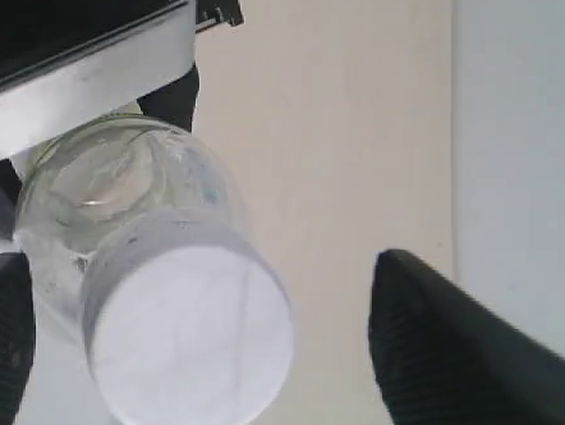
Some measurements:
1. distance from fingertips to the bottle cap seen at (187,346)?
0.9 cm from the fingertips.
